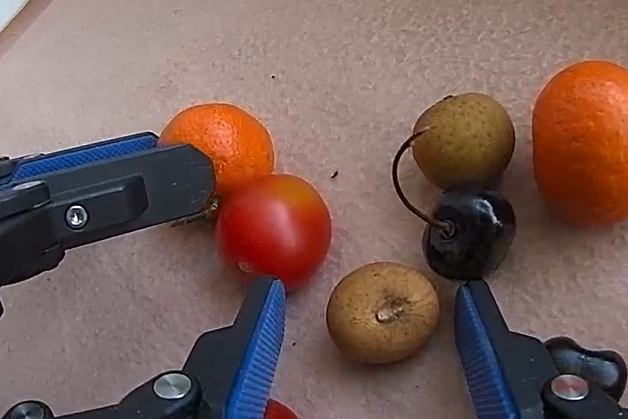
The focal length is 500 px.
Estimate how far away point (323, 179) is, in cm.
15.5
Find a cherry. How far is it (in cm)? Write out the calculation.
Position in the image: (469, 233)
Opposite edges: (453, 281), (484, 190)
Size in pixels = sqrt((484 - 453)^2 + (281 - 190)^2) = 96 px
True size: about 2.3 cm
Distance = focal length * true size / size in pixels = 500 * 2.3 / 96 = 12.0 cm
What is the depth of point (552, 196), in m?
0.12
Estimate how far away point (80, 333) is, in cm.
14.6
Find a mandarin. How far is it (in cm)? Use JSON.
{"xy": [226, 140], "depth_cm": 14.0}
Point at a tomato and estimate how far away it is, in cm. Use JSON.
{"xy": [272, 227], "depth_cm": 12.6}
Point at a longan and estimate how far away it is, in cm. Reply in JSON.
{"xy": [383, 312], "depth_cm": 10.9}
